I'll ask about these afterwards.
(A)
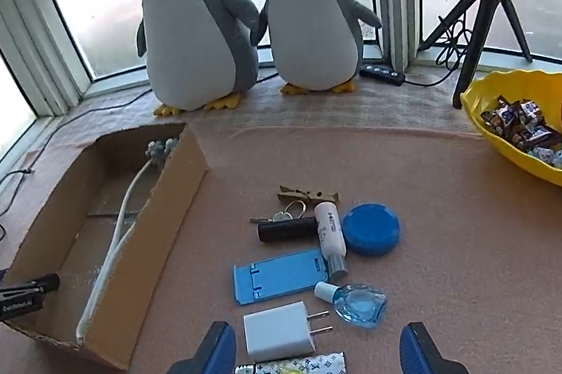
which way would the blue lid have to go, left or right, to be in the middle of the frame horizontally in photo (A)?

left

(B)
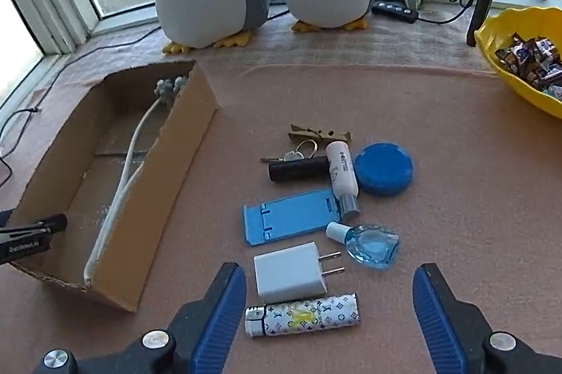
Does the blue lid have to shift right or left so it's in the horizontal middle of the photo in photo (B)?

left

